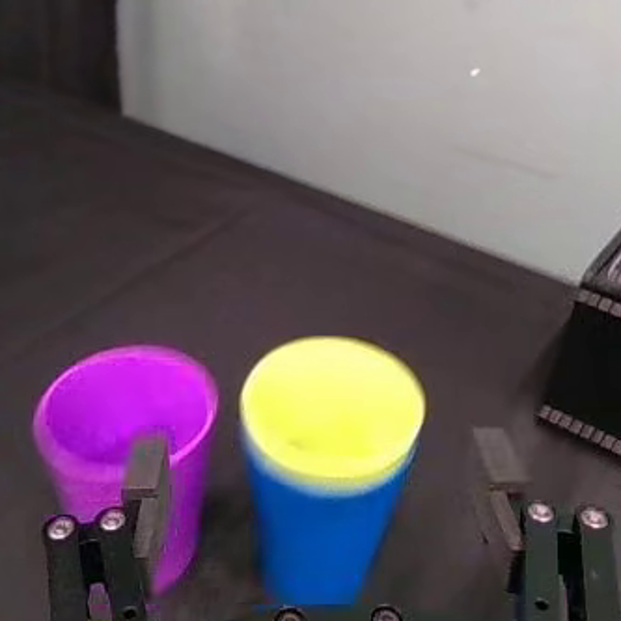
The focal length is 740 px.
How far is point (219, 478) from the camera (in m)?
0.344
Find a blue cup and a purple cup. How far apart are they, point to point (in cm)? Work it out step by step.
Blue cup: pixel (332, 407), depth ~ 28.9 cm
Purple cup: pixel (122, 394), depth ~ 29.9 cm
Difference across the image ~ 8.5 cm
Depth difference = 29.9 - 28.9 = 1.0 cm
Straight-line distance = sqrt(difference across the image**2 + depth difference**2) = sqrt(8.5**2 + 1.0**2) = 8.6 cm
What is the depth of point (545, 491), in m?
0.346
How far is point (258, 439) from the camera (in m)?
0.250
